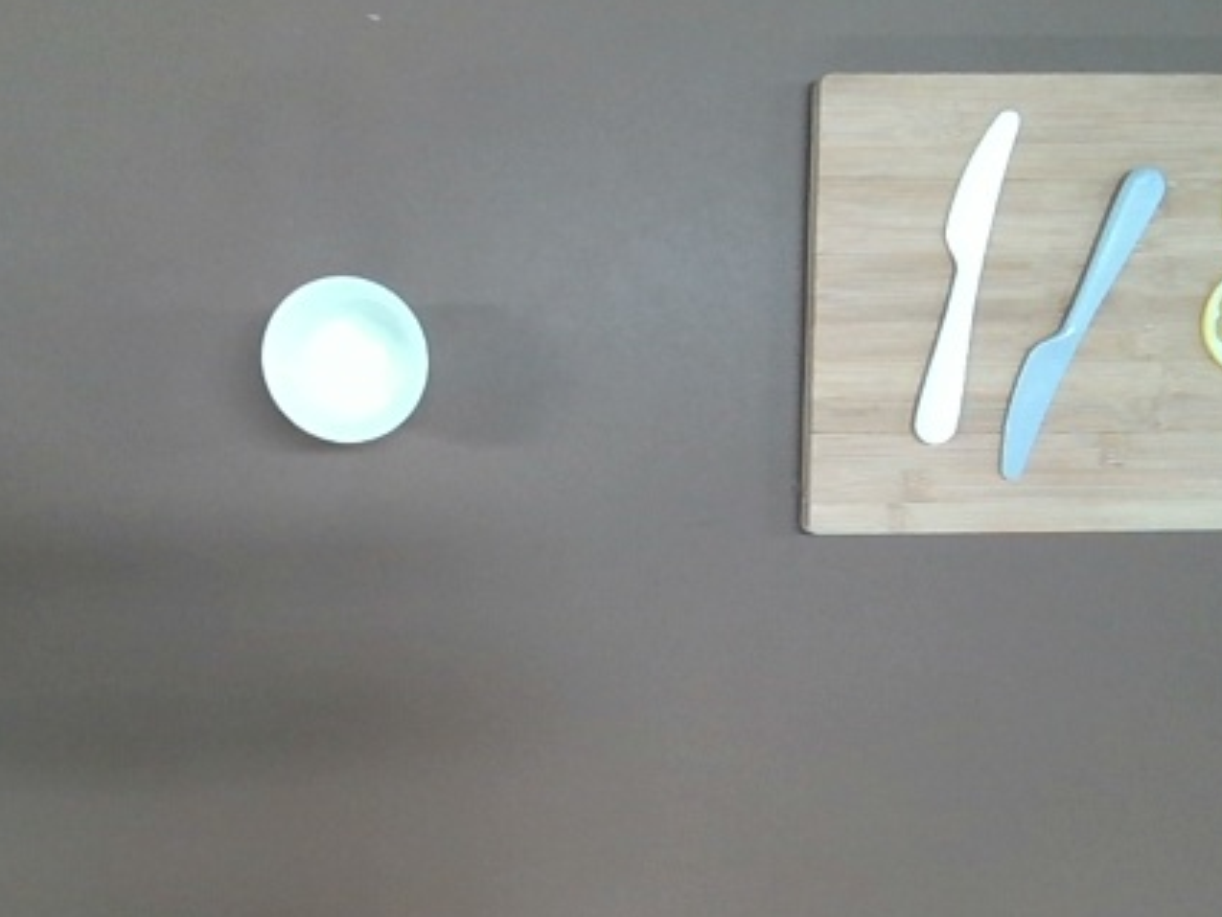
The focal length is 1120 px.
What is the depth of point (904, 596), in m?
0.62
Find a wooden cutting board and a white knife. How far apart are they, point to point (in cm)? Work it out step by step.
Wooden cutting board: at (1160, 444), depth ≈ 60.1 cm
White knife: at (973, 202), depth ≈ 57.3 cm
Difference across the image ≈ 16.6 cm
Depth difference = 60.1 - 57.3 = 2.8 cm
Distance = √(difference across the image² + depth difference²) = √(16.6² + 2.8²) = 16.8 cm
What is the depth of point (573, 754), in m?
0.63
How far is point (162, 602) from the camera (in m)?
0.61
